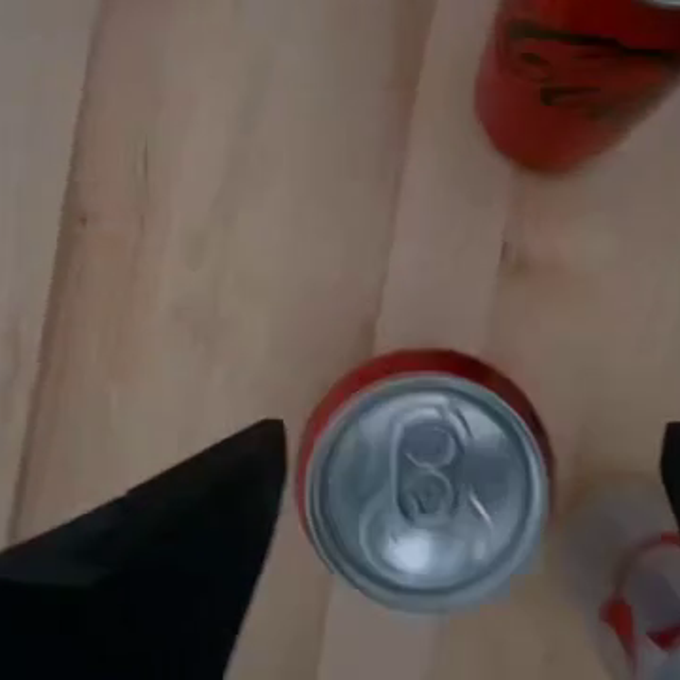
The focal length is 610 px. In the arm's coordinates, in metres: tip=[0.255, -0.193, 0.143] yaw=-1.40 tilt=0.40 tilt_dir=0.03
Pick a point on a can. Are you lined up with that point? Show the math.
Can: pixel (425, 463)
Spot straight below the gripper: (460, 437)
Offset right in the image ≈ -0.008 m
Offset up in the image ≈ -0.006 m
Image right, in the arm's axes = (cos(yaw), sin(yaw)) = (cos(-1.40), sin(-1.40)) = (0.170, -0.985)
Image up, in the arm's axes = (-sin(yaw), cos(yaw)) = (0.985, 0.170)
Move = offset right × image right + offset up × image up = -0.008 × (0.170, -0.985) + (-0.006) × (0.985, 0.170) = (-0.007, 0.007) m
Goal = tip + move = (0.255, -0.193) + (-0.007, 0.007) = (0.248, -0.186) m
Length of the move = √((-0.007)² + 0.007²) = 0.010 m
Lined up (within 0.02 m)? 0.010 < 0.02, so yes
